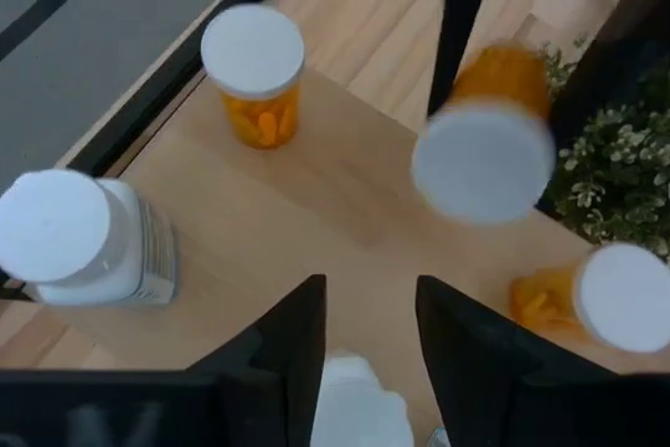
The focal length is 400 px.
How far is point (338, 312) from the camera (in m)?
0.218
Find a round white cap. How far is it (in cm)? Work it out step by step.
Pixel: (629, 296)
Edge pixels: (608, 343), (652, 255)
Span in the image = √((652 − 608)² + (343 − 255)²) = 98 px
Physical span ≈ 4.3 cm
Distance = focal length × physical span / span in the image = 400 × 4.3 / 98 = 17.6 cm
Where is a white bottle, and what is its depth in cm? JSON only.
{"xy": [81, 240], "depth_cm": 13.3}
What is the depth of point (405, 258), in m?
0.230
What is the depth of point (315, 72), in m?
0.252
